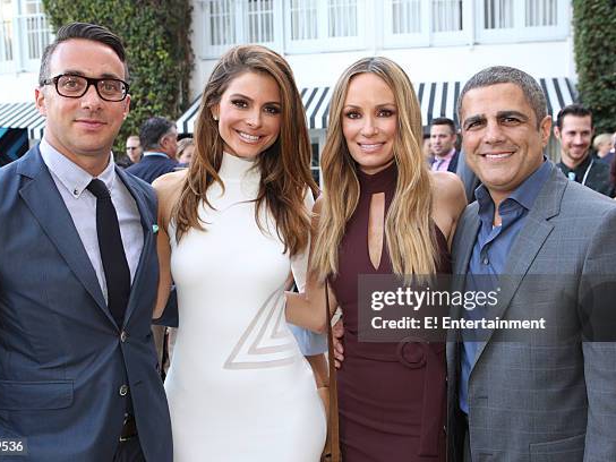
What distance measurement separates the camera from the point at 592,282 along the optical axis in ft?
6.11

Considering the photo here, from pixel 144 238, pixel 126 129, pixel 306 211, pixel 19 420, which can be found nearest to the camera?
pixel 19 420

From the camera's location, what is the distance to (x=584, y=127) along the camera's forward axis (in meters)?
5.81

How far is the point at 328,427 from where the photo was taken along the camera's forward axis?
2.57 m

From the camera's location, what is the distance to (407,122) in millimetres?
2561

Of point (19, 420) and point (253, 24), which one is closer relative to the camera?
point (19, 420)

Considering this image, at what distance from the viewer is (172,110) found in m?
12.9

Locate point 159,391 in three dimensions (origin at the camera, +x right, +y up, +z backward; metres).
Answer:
(-0.51, -0.55, -2.22)

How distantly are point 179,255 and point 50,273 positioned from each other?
0.70 meters

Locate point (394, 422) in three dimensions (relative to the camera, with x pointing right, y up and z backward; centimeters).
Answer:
(32, -72, -243)

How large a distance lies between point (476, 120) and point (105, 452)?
161 centimetres

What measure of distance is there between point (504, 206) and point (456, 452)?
34.7 inches

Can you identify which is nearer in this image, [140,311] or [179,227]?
[140,311]

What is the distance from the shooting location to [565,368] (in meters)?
1.93

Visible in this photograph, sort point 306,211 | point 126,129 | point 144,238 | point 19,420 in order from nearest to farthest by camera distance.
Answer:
point 19,420 → point 144,238 → point 306,211 → point 126,129

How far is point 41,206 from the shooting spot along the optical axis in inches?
75.5

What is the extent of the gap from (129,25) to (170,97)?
1.56m

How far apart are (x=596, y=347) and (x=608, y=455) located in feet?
0.98

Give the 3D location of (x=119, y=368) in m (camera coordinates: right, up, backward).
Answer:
(-0.58, -0.43, -2.00)

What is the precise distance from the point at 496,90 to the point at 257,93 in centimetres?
93

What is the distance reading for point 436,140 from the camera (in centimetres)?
778

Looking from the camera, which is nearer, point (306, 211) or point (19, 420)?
point (19, 420)

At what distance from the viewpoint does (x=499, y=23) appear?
11897 mm
